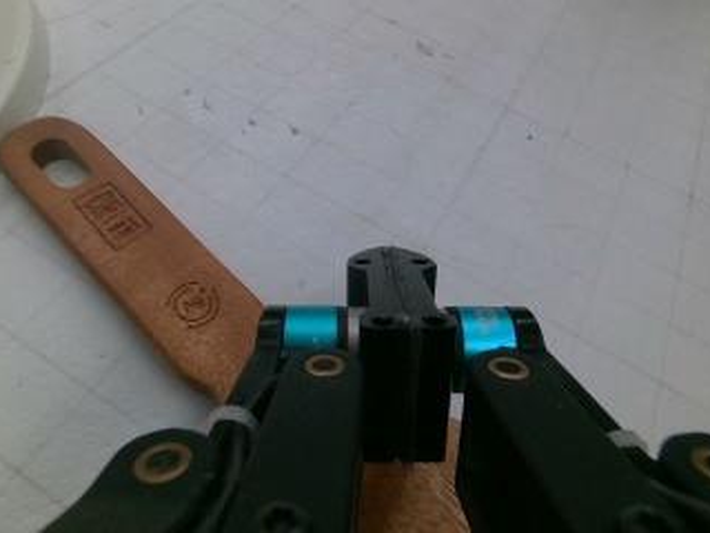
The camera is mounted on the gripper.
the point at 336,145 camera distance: 6.2 inches.
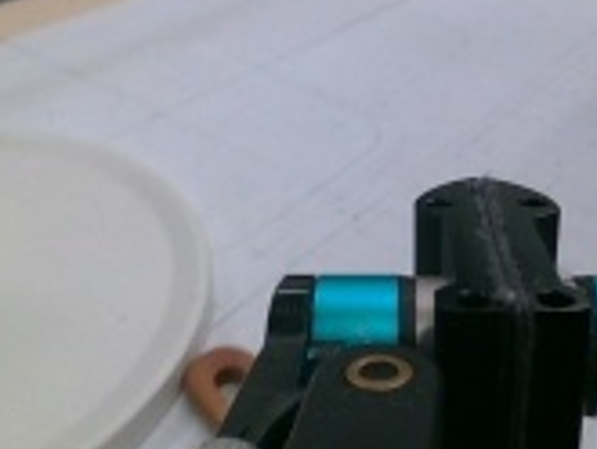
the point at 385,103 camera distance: 16.5 inches.
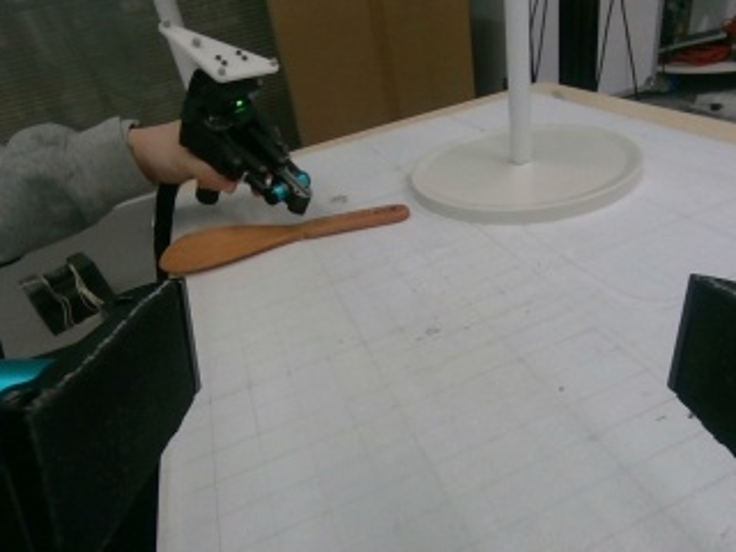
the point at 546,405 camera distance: 9.4 inches.
